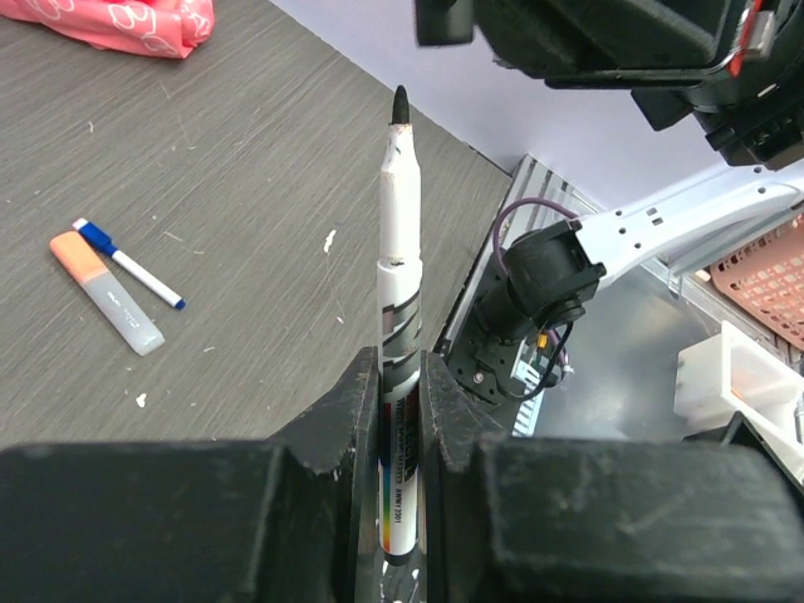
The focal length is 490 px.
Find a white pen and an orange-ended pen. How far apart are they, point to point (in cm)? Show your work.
White pen: pixel (96, 238), depth ≈ 40.3 cm
Orange-ended pen: pixel (77, 256), depth ≈ 38.6 cm
Gap across the image ≈ 1.8 cm
Depth gap = 40.3 - 38.6 = 1.7 cm
Total distance = √(gap across the image² + depth gap²) = √(1.8² + 1.7²) = 2.5 cm
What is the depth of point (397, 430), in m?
0.124
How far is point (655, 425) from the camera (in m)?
0.596
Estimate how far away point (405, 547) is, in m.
0.140
